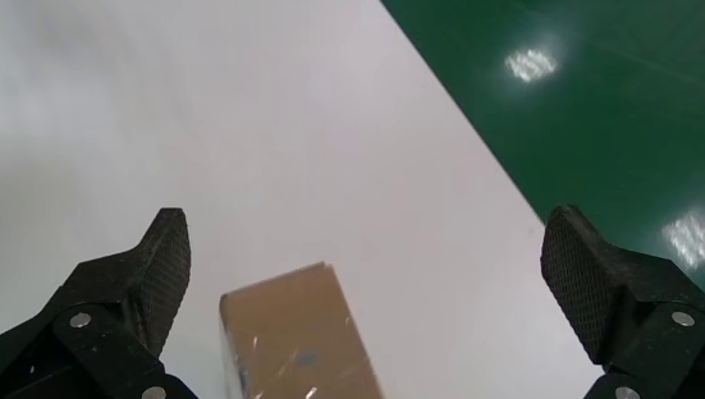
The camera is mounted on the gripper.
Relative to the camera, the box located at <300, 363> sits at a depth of 8.6 inches.
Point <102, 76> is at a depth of 22.3 inches.
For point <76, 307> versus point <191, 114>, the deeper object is point <191, 114>.
